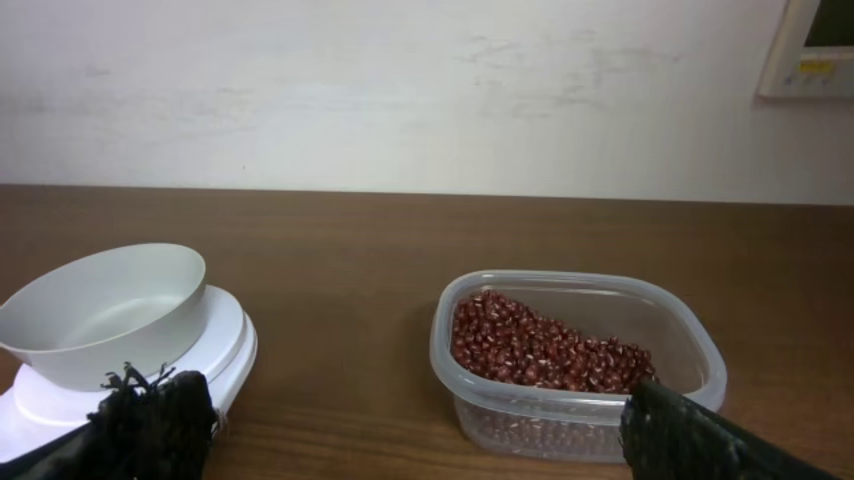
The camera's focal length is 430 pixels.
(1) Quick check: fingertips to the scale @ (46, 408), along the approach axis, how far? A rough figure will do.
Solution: Estimated 12 centimeters.
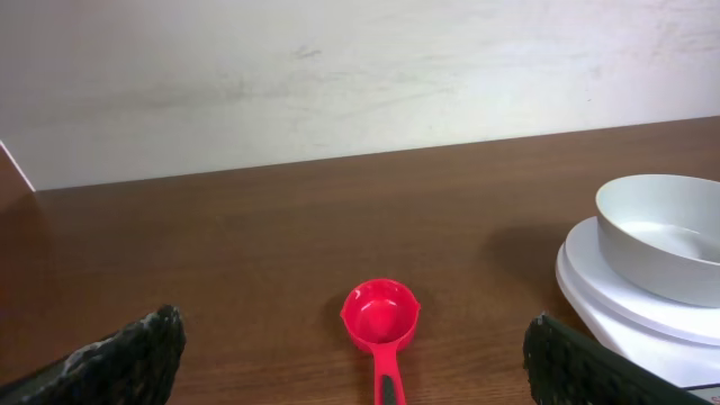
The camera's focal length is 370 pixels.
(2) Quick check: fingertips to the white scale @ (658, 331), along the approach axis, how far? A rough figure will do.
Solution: Estimated 11 centimeters.
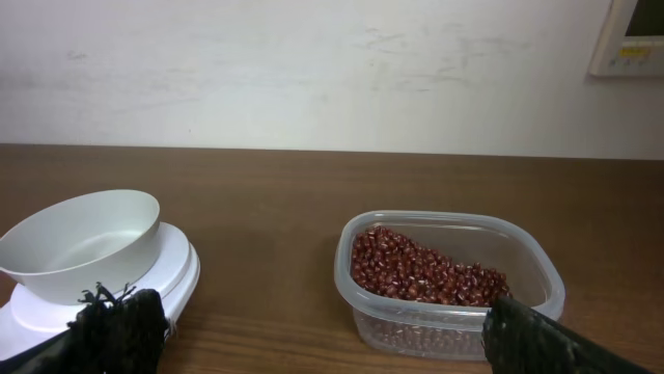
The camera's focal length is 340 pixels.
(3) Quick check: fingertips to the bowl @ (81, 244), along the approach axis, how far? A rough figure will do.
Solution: Estimated 20 centimeters.
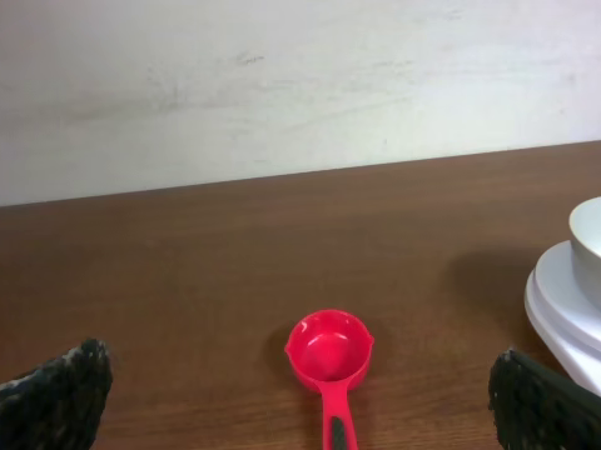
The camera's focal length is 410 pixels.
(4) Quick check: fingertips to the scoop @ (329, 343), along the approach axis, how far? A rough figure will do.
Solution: Estimated 16 centimeters.
